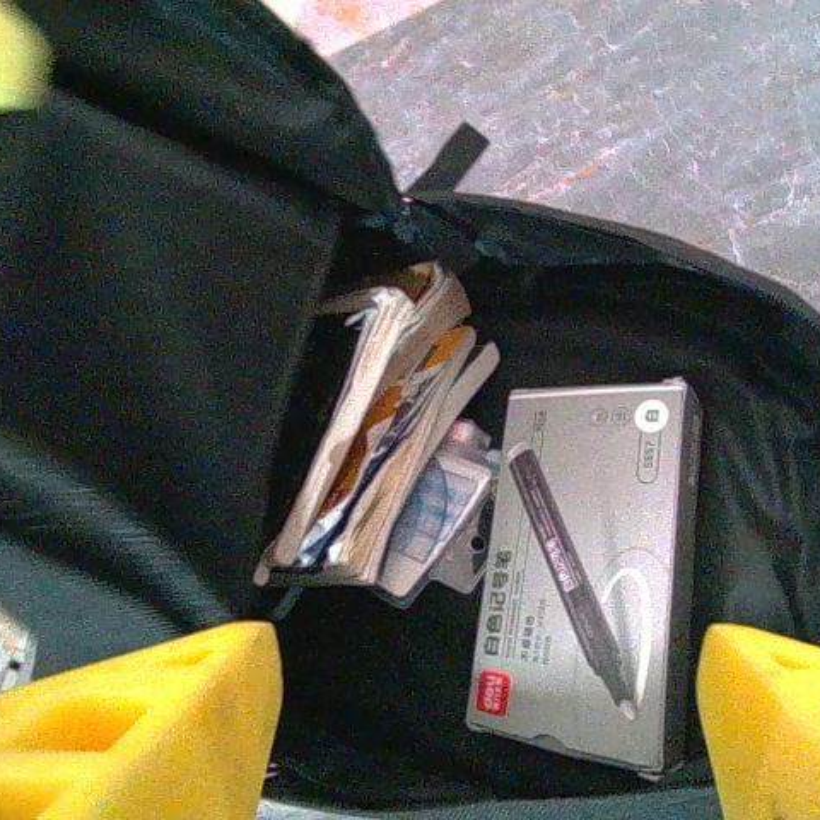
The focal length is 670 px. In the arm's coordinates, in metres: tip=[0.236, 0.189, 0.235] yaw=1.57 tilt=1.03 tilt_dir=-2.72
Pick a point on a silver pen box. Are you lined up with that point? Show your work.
Silver pen box: pixel (593, 564)
Where the gripper would land if it went straight down: (814, 697)
Offset right in the image ≈ -0.063 m
Offset up in the image ≈ 0.050 m
Image right, in the arm's axes = (cos(yaw), sin(yaw)) = (cos(1.57), sin(1.57)) = (0.001, 1.000)
Image up, in the arm's axes = (-sin(yaw), cos(yaw)) = (-1.000, 0.001)
Move = offset right × image right + offset up × image up = -0.063 × (0.001, 1.000) + 0.050 × (-1.000, 0.001) = (-0.050, -0.063) m
New position = tip + move = (0.236, 0.189) + (-0.050, -0.063) = (0.186, 0.126) m
Distance to move = √((-0.050)² + (-0.063)²) = 0.080 m
Lined up (within 0.02 m)? 0.080 ≥ 0.02, so no
